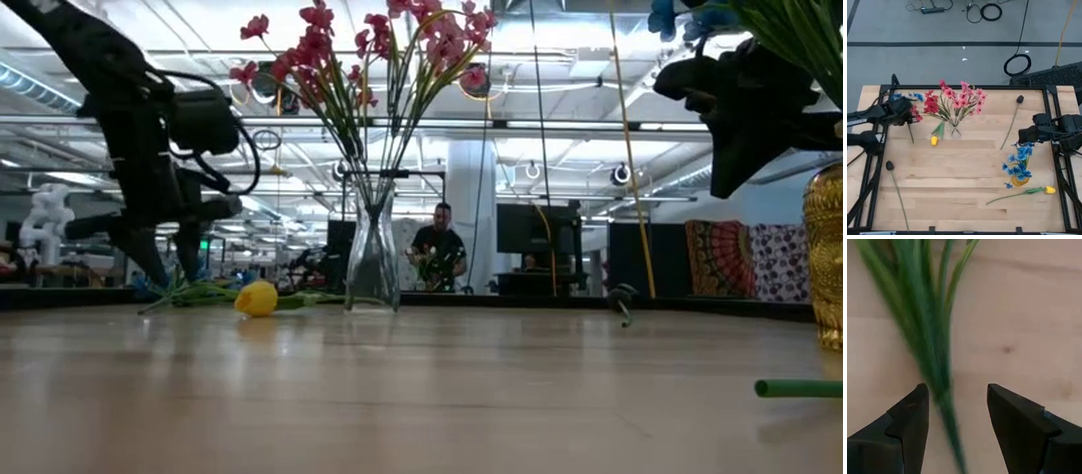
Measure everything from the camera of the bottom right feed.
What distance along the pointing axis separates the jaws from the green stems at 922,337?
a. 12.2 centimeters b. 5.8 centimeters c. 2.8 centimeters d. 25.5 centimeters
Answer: c.
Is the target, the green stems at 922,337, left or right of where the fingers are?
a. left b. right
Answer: a.
